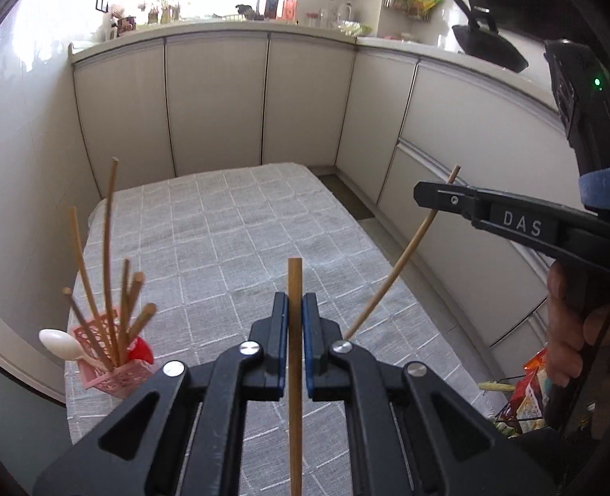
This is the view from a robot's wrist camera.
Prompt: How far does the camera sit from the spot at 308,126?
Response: 39.8 inches

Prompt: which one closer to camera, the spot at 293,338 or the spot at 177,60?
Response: The spot at 293,338

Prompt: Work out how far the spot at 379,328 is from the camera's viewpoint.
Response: 13.7 inches

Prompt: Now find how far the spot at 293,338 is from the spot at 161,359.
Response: 10.3 inches

